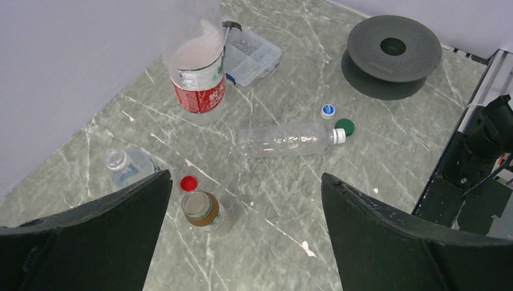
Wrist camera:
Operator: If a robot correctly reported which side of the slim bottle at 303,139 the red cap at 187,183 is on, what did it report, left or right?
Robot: left
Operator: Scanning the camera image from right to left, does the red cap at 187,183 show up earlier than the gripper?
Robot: no
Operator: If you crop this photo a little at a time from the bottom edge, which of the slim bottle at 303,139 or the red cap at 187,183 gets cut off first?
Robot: the red cap
